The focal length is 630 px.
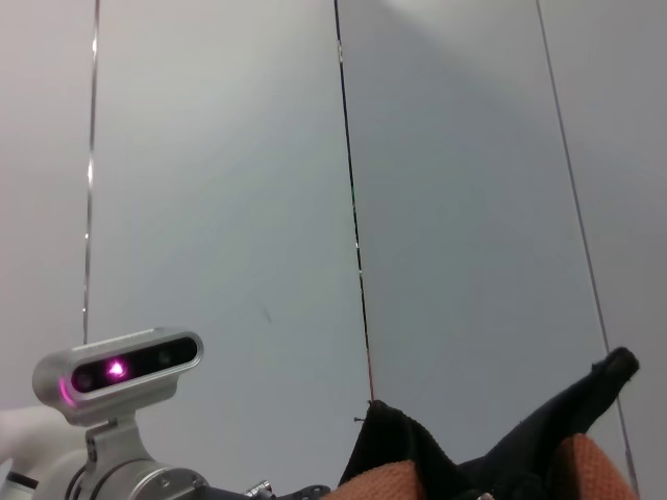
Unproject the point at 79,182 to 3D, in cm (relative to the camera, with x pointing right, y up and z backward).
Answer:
(-32.0, 8.4, -78.1)

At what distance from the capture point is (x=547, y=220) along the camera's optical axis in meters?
0.672

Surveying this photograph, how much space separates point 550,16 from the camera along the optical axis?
0.698 metres

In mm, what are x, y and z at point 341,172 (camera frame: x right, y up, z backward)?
(1, 123, -979)

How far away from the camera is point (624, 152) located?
0.603 m

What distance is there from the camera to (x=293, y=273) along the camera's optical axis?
891mm

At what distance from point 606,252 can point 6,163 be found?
2.185 feet

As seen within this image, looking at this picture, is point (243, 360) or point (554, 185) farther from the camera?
point (243, 360)

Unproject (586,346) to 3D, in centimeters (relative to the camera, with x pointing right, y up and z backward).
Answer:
(24.1, -9.3, -62.3)

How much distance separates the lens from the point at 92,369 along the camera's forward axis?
0.318m

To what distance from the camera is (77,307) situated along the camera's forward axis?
74.2cm

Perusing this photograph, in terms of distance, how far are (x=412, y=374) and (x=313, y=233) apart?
250mm

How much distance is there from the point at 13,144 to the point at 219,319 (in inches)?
12.67

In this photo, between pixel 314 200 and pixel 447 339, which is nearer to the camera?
pixel 447 339

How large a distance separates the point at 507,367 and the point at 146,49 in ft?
2.071

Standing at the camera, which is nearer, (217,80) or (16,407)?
(16,407)

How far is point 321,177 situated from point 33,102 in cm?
39.5

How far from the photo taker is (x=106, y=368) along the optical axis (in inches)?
12.61

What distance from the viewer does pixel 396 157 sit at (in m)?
0.897

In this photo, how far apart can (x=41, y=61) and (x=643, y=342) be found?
2.480 feet

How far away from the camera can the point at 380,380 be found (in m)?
0.882
